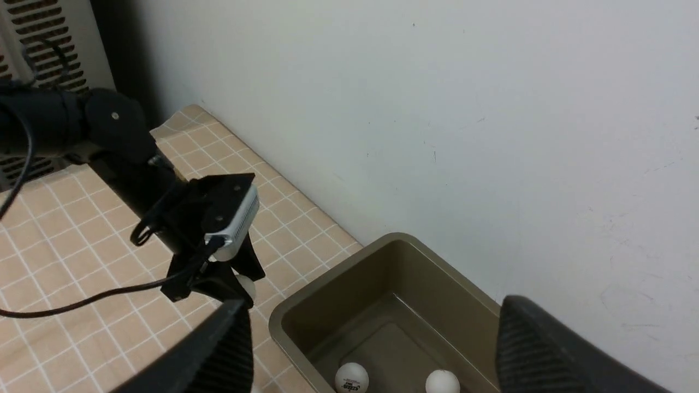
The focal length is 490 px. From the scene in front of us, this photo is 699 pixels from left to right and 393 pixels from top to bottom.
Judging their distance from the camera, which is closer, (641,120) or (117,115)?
(641,120)

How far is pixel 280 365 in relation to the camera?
0.612 meters

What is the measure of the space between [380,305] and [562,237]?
282 millimetres

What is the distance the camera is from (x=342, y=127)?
0.670 metres

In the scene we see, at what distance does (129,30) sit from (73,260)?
63.3cm

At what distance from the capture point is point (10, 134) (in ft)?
1.170

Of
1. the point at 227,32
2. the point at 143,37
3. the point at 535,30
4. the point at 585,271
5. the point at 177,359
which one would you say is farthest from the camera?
the point at 143,37

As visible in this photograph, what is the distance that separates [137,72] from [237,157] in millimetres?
495

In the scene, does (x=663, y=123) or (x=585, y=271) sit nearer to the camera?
(x=663, y=123)

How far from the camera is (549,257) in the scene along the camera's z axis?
19.90 inches

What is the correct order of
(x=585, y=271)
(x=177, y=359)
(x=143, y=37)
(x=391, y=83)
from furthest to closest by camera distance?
(x=143, y=37)
(x=391, y=83)
(x=585, y=271)
(x=177, y=359)

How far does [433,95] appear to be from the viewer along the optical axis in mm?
523

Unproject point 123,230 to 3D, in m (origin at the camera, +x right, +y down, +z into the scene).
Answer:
(-0.351, 0.037, 0.738)

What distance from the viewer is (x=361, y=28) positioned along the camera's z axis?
56.0 cm

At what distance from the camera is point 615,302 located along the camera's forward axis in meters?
0.470

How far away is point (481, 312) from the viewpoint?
0.597 meters

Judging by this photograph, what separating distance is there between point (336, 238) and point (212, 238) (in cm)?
34.1

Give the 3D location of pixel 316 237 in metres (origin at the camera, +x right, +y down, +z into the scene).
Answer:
(-0.068, 0.049, 0.765)

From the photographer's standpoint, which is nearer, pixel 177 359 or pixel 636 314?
pixel 177 359

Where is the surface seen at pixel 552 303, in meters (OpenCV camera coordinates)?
(0.205, 0.105, 0.532)

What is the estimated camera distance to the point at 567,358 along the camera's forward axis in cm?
8.6

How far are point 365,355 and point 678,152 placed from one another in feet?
1.366

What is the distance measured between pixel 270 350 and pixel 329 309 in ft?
0.297
